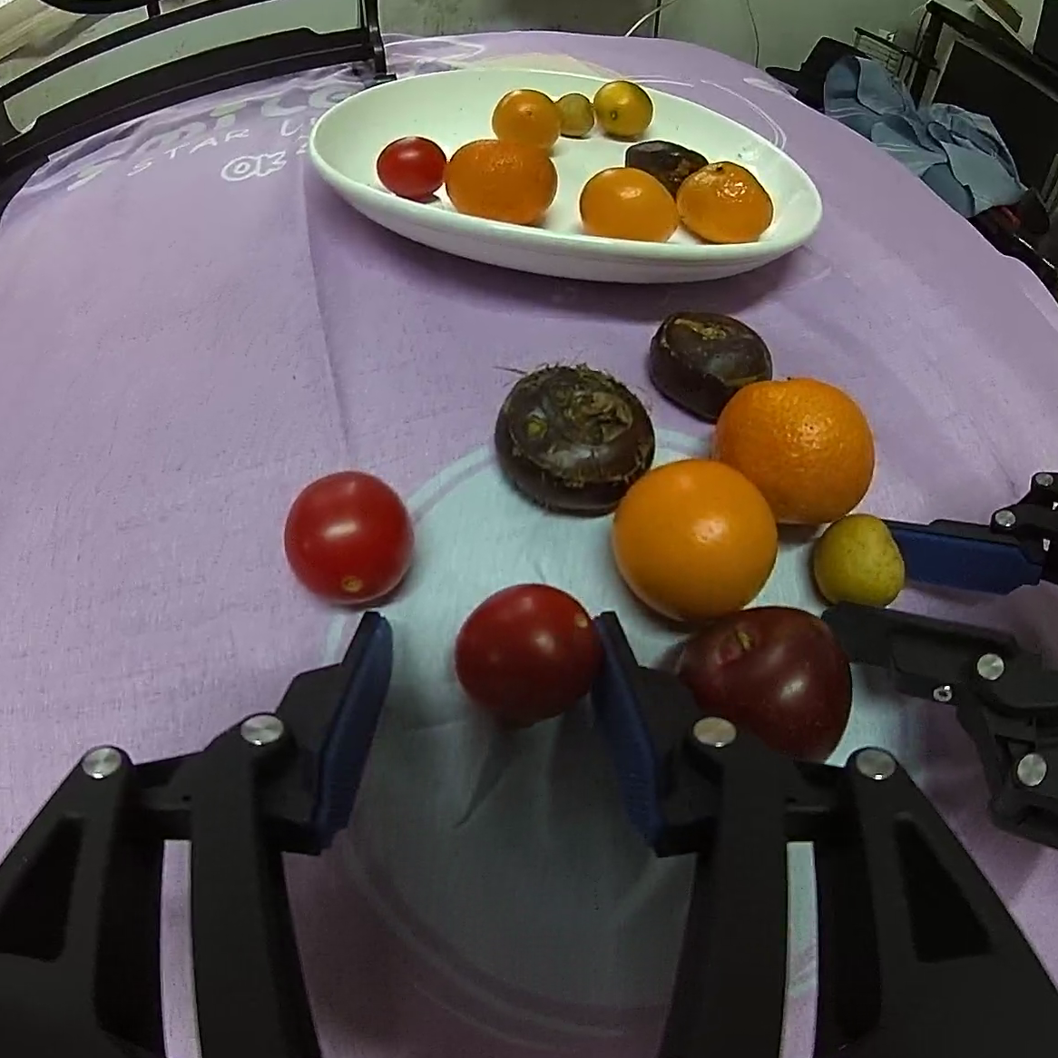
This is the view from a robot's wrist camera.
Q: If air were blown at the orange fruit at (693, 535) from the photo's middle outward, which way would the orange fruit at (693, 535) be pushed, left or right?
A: right
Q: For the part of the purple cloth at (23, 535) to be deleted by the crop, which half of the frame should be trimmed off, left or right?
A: left
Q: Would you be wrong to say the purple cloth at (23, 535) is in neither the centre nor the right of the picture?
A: no
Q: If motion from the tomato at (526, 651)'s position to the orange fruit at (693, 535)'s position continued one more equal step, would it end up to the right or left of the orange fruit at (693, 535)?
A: right
